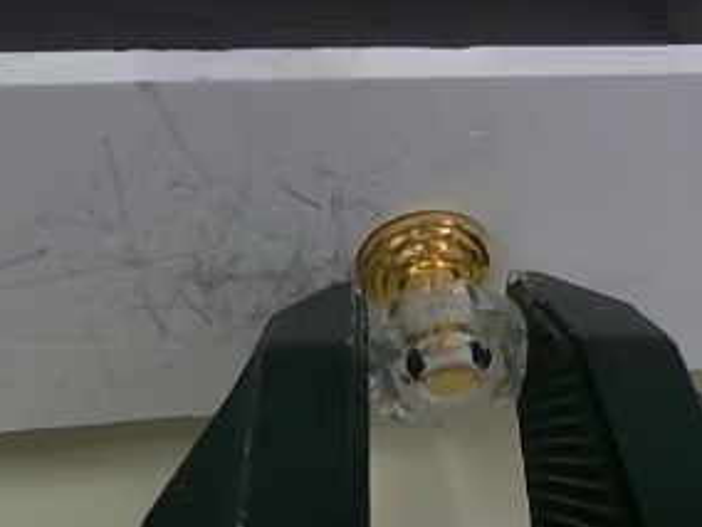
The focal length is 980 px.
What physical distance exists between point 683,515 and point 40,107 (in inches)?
2.23

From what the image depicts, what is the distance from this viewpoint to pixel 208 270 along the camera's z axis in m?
0.09

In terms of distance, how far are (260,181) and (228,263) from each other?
0.01 meters

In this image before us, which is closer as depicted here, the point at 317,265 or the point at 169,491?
the point at 169,491

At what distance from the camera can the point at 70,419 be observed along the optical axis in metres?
0.10

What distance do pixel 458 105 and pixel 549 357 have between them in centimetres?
2.3

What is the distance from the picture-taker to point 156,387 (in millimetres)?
104

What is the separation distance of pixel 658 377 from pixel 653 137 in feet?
0.09

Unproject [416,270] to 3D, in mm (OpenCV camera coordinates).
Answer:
(6, 1, 92)

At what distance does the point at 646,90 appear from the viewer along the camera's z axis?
0.09 m

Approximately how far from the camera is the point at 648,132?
0.300ft

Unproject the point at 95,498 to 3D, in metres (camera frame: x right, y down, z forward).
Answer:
(-0.029, 0.026, 0.111)

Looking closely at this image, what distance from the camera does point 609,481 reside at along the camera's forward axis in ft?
0.22

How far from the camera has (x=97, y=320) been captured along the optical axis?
0.10 meters

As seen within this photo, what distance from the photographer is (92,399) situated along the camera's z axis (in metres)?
0.10

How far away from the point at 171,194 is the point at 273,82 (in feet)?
0.05

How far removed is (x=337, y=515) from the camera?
63mm

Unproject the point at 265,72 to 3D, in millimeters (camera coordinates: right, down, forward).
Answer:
(-7, -16, 80)

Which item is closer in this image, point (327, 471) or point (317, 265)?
point (327, 471)
